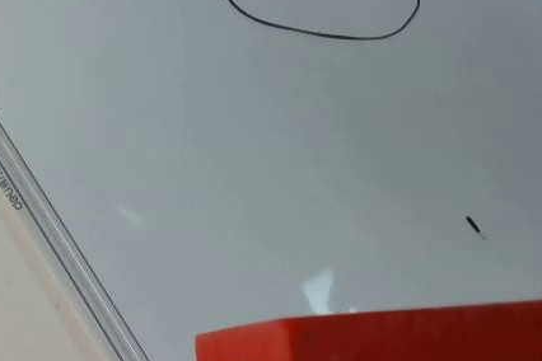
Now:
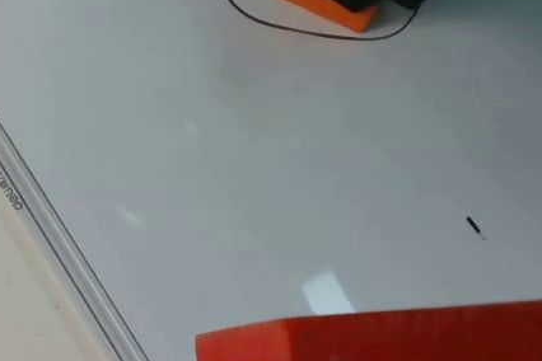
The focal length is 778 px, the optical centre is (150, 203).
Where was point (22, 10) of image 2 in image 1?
[22, 10]
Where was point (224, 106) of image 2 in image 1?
[224, 106]
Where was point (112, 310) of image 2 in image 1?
[112, 310]
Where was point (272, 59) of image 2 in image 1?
[272, 59]
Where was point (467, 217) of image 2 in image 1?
[467, 217]
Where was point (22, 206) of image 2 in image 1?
[22, 206]
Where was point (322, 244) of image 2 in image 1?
[322, 244]
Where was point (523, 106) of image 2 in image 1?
[522, 106]
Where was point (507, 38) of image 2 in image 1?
[506, 39]
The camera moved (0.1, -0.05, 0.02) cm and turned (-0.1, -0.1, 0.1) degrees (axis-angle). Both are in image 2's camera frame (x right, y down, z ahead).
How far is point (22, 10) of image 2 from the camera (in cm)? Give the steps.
Match in image 1: (22, 10)
Lens distortion: small
Without the rotation = (22, 10) rotated by (0.1, 0.1, -0.1) degrees = (23, 9)
Shift in x = 23 - 22 = 1 px, too small to triangulate
Depth by eye ~ 41.4 cm
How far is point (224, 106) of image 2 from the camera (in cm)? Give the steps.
Match in image 1: (224, 106)
Lens distortion: small
Without the rotation = (224, 106) rotated by (0.1, 0.1, -0.1) degrees = (225, 104)
Shift in y = 104 - 106 = -2 px, too small to triangulate
Depth by eye ~ 40.2 cm
